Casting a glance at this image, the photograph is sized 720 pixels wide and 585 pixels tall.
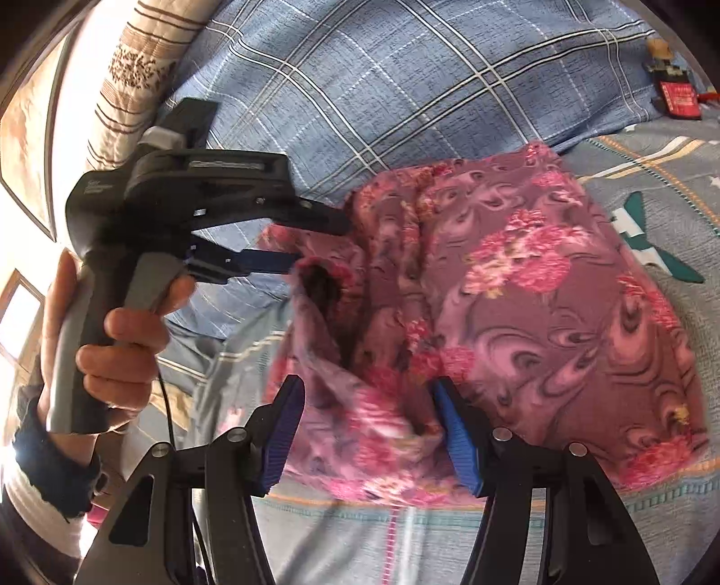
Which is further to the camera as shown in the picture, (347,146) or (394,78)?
(347,146)

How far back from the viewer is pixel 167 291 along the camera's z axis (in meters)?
0.12

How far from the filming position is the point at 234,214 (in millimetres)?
131

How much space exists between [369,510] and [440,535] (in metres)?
0.06

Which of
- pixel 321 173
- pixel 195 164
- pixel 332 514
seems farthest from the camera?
pixel 321 173

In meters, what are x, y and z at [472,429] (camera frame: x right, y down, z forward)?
(0.036, 0.042, 0.082)

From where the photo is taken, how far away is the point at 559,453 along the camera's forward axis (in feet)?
0.21

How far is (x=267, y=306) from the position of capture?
46.8 cm

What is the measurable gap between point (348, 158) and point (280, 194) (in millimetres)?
166

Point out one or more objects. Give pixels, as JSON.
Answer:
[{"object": "garment", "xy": [518, 306]}, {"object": "striped pillow", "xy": [135, 68]}, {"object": "red box", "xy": [679, 98]}]

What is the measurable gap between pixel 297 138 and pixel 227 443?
0.986ft

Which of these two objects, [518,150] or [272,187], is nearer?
[272,187]

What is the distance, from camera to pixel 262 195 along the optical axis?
0.410 ft

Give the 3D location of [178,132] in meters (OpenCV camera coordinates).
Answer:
(-0.105, -0.098, 0.106)

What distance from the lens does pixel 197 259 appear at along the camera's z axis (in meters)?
0.17

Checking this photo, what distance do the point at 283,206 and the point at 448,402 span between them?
127mm

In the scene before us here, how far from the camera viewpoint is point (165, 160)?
9.1 centimetres

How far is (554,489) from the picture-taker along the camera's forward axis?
0.182 ft
